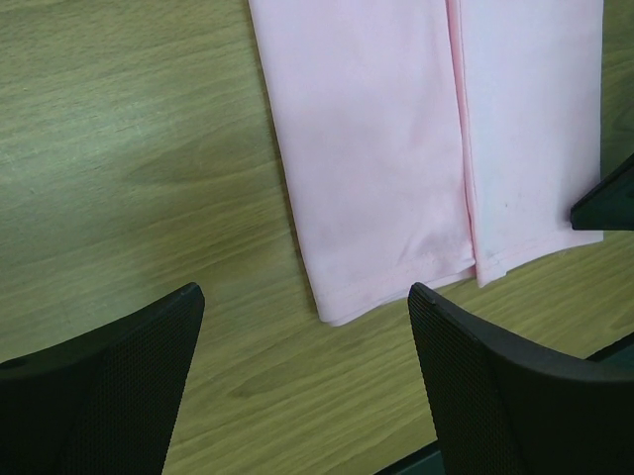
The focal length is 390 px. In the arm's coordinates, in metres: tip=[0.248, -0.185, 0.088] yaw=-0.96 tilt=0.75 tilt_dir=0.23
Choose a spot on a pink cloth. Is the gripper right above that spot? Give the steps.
Pink cloth: at (437, 121)
Spot straight below the gripper: (265, 252)
Error right in the picture ≈ 0.105 m
Error up in the picture ≈ 0.074 m
Picture right, in the arm's axes = (cos(yaw), sin(yaw)) = (cos(-0.96), sin(-0.96)) = (0.574, -0.819)
Picture up, in the arm's axes = (-sin(yaw), cos(yaw)) = (0.819, 0.574)
Move = error right × picture right + error up × picture up = 0.105 × (0.574, -0.819) + 0.074 × (0.819, 0.574) = (0.121, -0.044) m
Target = tip + move = (0.248, -0.185) + (0.121, -0.044) = (0.369, -0.229) m
Distance to move = √(0.121² + (-0.044)²) = 0.129 m
Lined up (within 0.02 m)? 0.129 ≥ 0.02, so no
